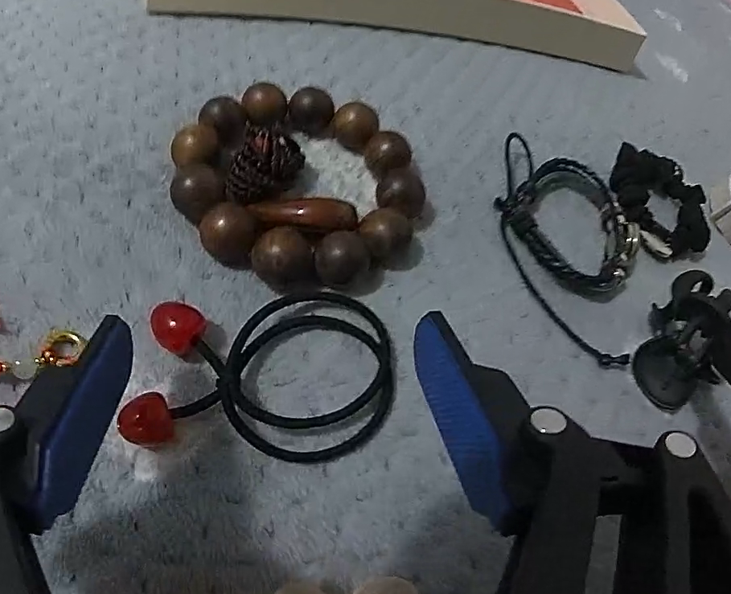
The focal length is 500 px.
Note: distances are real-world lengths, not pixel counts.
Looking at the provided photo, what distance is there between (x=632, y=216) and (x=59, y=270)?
9.55 inches

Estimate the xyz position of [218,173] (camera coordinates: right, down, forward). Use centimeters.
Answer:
(-5.2, -4.3, 16.6)

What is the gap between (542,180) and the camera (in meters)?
0.212

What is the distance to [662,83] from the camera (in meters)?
0.322

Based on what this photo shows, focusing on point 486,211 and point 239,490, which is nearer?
point 239,490

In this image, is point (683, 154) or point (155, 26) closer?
point (155, 26)

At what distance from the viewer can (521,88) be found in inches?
10.07

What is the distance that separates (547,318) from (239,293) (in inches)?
4.46

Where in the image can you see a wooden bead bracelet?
(300, 188)

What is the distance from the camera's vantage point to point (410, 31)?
259 millimetres

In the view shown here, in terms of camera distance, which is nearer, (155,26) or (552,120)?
(155,26)

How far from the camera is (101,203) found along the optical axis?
157 millimetres

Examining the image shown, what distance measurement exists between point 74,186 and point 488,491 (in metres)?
0.166

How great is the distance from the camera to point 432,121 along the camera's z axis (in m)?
0.221

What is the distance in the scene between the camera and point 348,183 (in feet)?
0.630

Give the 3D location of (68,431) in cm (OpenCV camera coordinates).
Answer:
(-4.7, 2.5, 7.1)

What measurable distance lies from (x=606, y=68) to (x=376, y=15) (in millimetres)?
181

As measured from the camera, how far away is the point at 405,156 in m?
0.188
